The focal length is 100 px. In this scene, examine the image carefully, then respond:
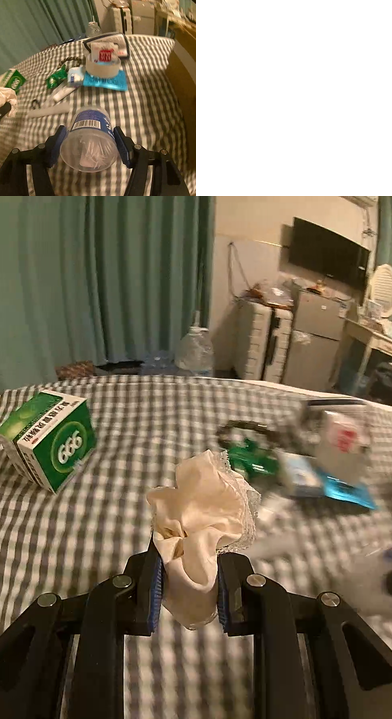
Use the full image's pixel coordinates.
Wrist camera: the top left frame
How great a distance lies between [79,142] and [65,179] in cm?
14.2

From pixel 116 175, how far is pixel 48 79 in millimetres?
287

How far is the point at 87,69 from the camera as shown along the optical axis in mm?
211

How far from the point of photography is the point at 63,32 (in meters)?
1.529

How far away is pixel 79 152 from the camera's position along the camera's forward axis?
0.262ft

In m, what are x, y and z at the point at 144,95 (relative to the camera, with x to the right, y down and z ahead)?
(0.105, -0.007, 0.202)

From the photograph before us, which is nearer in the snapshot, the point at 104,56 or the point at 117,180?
the point at 117,180

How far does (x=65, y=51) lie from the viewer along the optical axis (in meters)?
0.327

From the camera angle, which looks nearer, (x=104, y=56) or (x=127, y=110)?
(x=127, y=110)

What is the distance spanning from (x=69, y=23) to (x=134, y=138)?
2041 mm

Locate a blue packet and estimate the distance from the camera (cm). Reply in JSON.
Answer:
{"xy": [106, 82], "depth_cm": 21.4}

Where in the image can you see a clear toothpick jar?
(90, 138)

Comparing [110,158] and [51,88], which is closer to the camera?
[110,158]

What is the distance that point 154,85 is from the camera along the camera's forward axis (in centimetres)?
21.0

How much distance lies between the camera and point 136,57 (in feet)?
0.840

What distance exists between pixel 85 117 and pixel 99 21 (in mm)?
1908

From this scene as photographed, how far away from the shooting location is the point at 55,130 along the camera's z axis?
0.195 meters

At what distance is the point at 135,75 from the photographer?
23.1 cm

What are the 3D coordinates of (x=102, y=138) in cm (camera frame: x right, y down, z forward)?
(0.4, 3.6, 8.0)
